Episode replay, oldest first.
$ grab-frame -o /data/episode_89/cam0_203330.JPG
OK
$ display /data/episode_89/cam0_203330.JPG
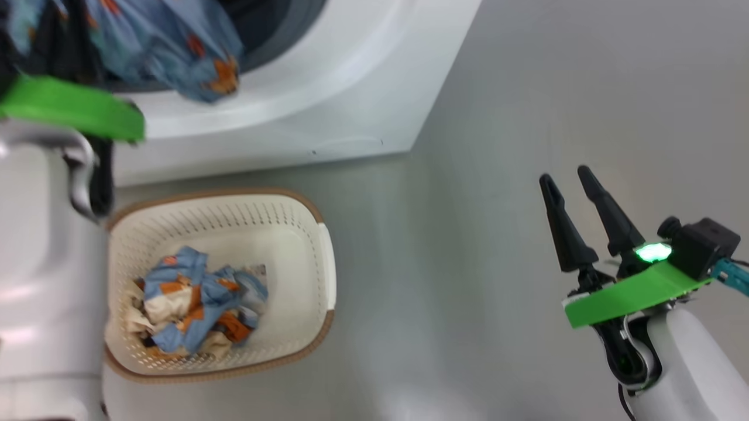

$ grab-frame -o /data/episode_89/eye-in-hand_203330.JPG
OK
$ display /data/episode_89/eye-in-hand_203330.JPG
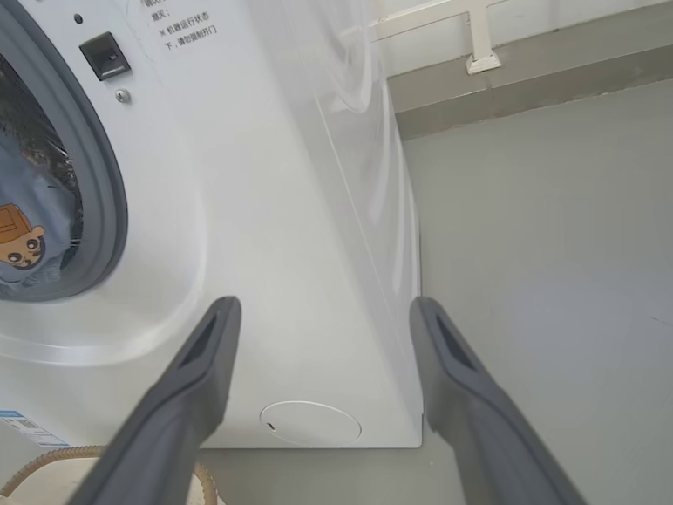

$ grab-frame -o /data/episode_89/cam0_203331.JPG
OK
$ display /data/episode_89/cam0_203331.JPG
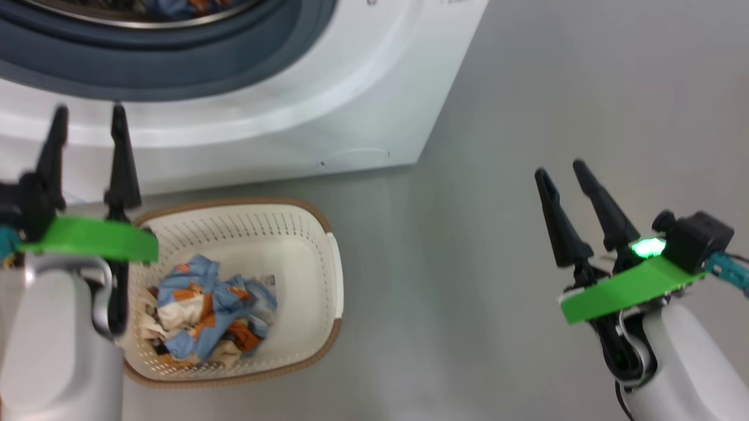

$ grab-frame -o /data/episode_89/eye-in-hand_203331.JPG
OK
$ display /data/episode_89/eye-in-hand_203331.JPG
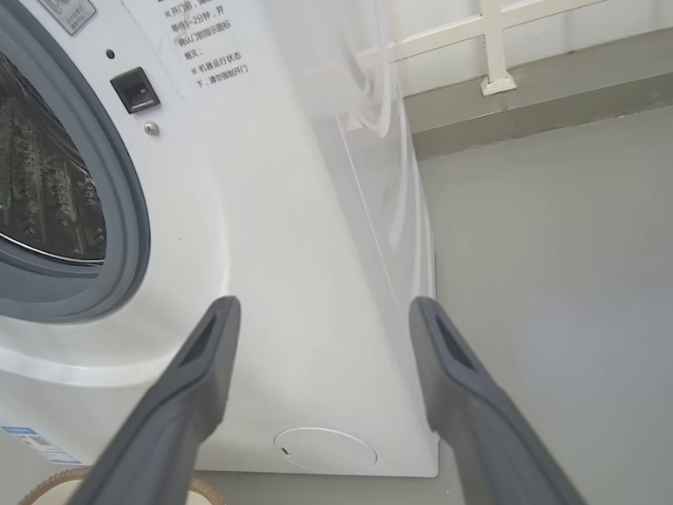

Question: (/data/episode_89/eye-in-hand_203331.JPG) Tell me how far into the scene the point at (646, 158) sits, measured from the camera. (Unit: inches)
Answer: Depth: 28.1 in.

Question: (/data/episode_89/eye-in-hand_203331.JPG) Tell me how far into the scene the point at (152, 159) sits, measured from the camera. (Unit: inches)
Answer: Depth: 10.0 in.

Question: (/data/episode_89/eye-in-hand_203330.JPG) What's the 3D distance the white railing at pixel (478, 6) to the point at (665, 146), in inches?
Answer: Best guess: 16.8 in.

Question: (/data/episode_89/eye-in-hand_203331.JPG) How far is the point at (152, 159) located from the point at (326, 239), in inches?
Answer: I get 4.7 in.

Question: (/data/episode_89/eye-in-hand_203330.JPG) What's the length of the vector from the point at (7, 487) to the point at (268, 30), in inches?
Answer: Around 20.9 in, point to point.

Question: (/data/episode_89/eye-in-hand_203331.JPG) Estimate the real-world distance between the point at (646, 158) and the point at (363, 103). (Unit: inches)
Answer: I'd say 24.8 in.

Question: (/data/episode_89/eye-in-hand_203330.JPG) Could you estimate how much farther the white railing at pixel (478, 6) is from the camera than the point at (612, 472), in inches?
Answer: The white railing at pixel (478, 6) is farther by 17.4 in.

